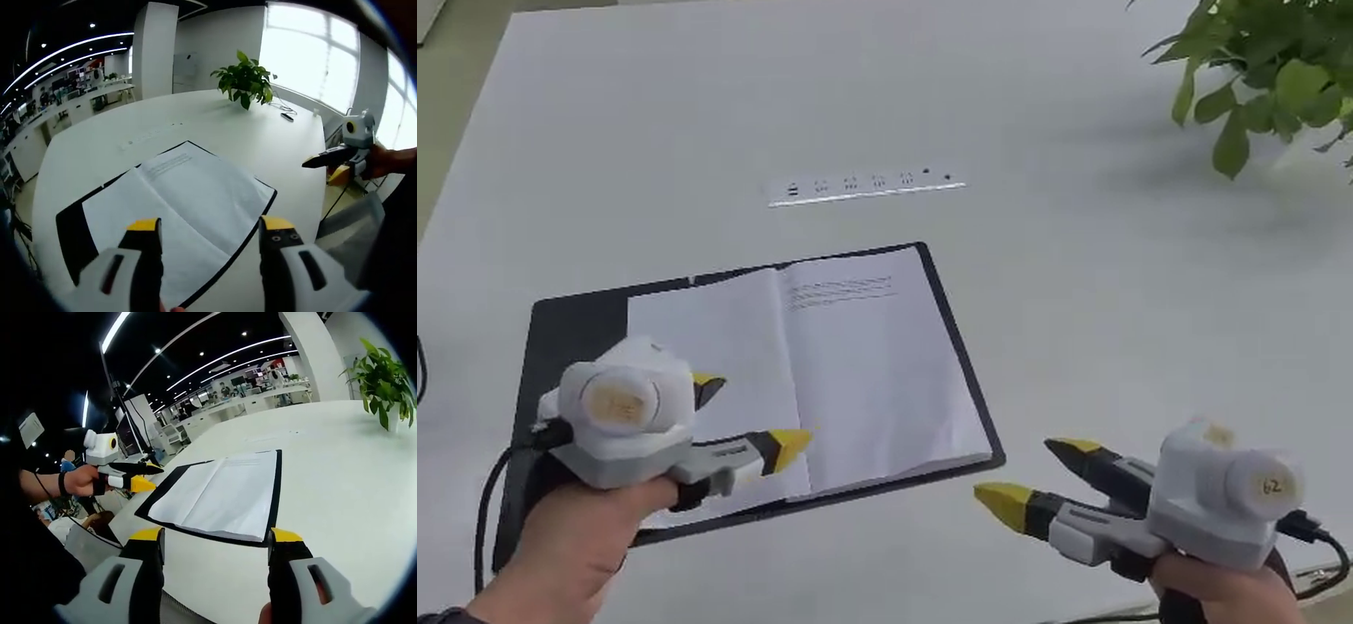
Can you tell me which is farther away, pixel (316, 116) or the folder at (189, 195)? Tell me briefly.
Of pixel (316, 116) and the folder at (189, 195), the one farther from the camera is pixel (316, 116).

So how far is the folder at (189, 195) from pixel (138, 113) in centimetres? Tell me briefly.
The vector from the folder at (189, 195) to pixel (138, 113) has a length of 62.3 centimetres.

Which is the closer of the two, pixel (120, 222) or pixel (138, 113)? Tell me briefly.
Between pixel (138, 113) and pixel (120, 222), the nearer to the camera turns out to be pixel (120, 222).

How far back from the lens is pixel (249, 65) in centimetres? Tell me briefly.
The distance between the lens and pixel (249, 65) is 66.4 centimetres.

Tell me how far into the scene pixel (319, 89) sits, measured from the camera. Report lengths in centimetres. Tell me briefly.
The depth of pixel (319, 89) is 149.5 centimetres.

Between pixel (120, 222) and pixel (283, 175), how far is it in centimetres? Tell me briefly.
In the real scene, pixel (283, 175) and pixel (120, 222) are separated by 42.2 centimetres, point to point.

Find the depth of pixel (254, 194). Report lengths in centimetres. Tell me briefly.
Measured from the camera, pixel (254, 194) is 27.9 centimetres away.

